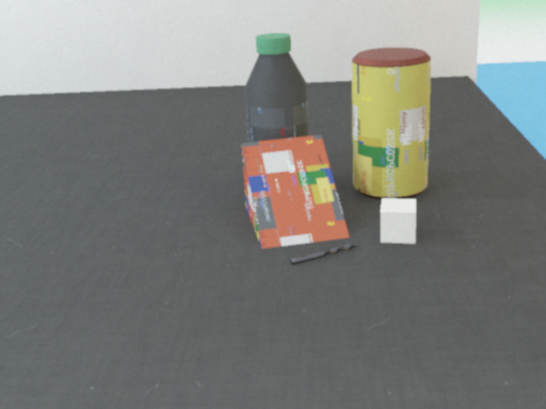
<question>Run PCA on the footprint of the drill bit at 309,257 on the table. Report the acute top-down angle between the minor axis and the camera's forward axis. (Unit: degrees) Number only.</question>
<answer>25</answer>
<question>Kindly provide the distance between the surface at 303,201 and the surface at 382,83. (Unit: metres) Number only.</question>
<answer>0.116</answer>
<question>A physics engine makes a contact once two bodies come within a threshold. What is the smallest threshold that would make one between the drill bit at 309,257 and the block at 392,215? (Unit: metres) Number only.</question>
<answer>0.021</answer>
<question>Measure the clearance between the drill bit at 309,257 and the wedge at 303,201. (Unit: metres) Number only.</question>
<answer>0.017</answer>
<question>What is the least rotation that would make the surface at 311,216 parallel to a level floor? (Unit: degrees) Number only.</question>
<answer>34</answer>
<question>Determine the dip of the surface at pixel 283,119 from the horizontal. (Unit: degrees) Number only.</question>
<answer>90</answer>
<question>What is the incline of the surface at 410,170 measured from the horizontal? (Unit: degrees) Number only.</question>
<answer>90</answer>
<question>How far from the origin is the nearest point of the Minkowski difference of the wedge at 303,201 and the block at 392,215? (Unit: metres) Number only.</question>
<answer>0.024</answer>
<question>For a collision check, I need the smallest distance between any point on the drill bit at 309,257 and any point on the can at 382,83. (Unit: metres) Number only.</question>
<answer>0.093</answer>
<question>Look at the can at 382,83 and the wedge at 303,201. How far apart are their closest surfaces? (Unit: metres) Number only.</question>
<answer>0.031</answer>
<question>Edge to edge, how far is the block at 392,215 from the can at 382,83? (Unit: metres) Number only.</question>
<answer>0.056</answer>
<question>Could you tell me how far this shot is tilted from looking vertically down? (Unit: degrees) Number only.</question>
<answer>68</answer>
